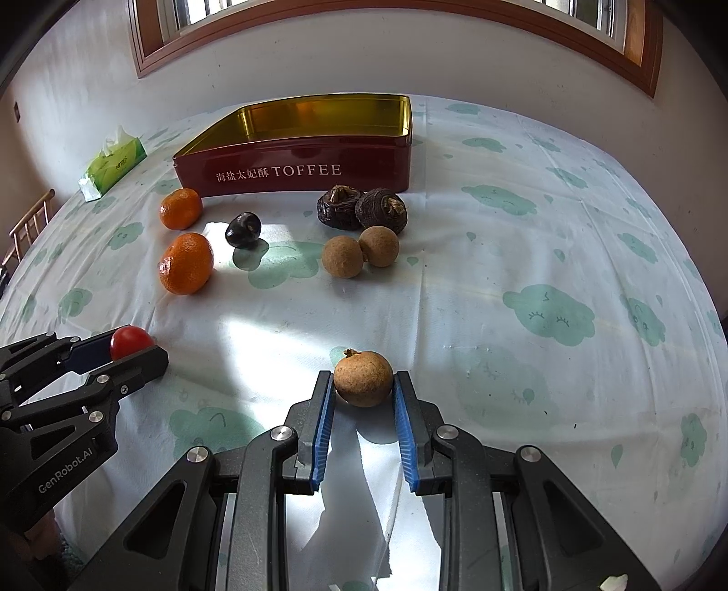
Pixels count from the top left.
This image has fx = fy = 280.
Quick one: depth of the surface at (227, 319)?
0.153 metres
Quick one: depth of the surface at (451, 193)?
0.218 metres
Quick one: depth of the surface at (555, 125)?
0.456 metres
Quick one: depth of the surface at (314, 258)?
0.177 metres
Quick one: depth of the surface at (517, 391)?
0.123 metres
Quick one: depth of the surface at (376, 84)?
0.511 metres
